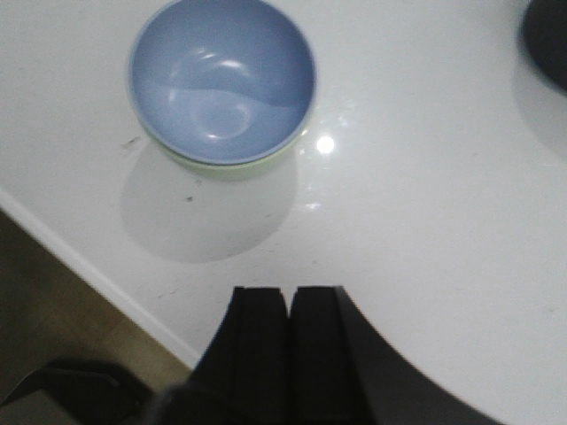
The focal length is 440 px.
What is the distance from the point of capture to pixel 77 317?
1.005 meters

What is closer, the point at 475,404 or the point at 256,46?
the point at 475,404

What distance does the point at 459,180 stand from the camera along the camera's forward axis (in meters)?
0.368

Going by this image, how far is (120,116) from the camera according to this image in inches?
15.14

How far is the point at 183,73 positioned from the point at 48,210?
0.152 meters

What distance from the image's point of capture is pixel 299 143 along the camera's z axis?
14.94 inches

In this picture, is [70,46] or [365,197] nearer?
[365,197]

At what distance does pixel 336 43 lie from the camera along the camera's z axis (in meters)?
0.428

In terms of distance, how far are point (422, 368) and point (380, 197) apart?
0.436ft

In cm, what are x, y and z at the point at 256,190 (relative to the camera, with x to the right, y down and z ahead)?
(-2.0, -0.9, 35.9)

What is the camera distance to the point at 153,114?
32.7 cm

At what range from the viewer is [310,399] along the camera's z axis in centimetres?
7.9

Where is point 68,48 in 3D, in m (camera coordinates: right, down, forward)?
(-0.199, -0.144, 0.413)

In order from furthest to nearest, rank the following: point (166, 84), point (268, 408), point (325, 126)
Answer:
point (325, 126)
point (166, 84)
point (268, 408)

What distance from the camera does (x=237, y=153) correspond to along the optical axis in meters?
0.351

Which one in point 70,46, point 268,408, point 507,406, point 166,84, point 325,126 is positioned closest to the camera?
point 268,408

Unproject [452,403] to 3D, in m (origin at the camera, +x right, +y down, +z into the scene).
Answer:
(0.029, 0.033, 0.073)

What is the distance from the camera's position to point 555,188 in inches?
14.49

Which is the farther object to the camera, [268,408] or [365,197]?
[365,197]

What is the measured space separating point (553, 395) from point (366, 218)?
17.5 cm

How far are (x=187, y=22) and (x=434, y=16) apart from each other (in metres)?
0.258

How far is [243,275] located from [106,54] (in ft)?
0.820
